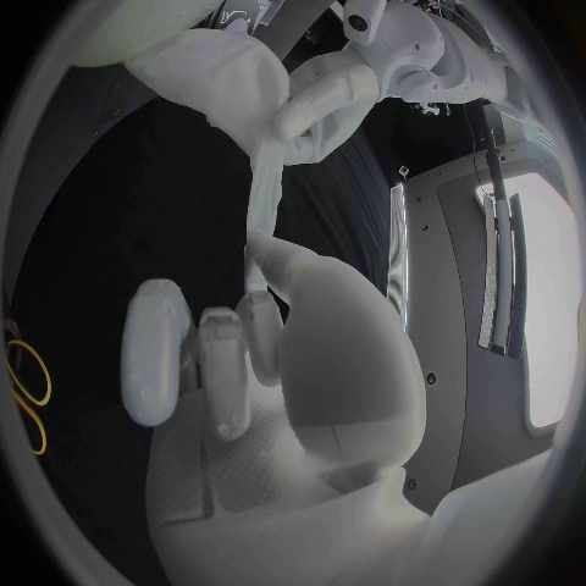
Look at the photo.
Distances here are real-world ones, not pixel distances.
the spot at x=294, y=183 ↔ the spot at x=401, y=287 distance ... 1.36 m
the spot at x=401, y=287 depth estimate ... 1.47 m
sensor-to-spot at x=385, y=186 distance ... 2.11 m
